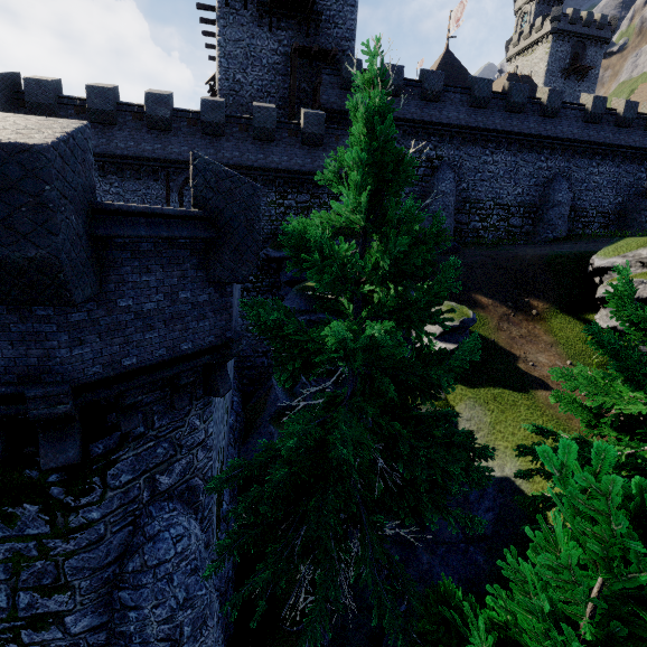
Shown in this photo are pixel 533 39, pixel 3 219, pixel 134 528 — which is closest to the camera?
pixel 3 219

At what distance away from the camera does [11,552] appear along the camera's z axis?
5.91m

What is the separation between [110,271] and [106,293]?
335 mm

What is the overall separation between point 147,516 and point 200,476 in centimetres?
138

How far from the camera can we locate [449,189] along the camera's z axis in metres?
27.1

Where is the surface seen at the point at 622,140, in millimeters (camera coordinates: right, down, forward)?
(24544, -15055, 29920)

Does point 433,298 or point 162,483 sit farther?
point 162,483

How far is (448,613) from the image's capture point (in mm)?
3036

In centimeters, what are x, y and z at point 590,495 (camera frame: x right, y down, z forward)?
(156, 101, 216)

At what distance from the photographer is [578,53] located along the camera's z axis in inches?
2248

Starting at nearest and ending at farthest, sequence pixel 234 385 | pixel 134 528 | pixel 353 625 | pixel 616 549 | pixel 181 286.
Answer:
1. pixel 616 549
2. pixel 181 286
3. pixel 134 528
4. pixel 353 625
5. pixel 234 385

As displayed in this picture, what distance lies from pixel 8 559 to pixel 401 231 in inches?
341

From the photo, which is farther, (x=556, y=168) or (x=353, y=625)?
(x=556, y=168)

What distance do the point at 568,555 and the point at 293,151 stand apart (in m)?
23.9

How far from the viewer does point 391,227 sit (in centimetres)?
615

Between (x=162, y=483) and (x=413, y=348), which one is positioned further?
(x=413, y=348)

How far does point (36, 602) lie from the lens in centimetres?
625

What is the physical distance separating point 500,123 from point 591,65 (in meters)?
49.6

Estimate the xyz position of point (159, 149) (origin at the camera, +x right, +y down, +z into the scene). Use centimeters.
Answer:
(-977, -1035, 2084)

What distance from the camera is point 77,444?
17.6 ft

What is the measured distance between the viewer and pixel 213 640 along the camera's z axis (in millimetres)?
7783

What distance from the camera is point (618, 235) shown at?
27.4 m

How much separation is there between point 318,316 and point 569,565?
1292 cm
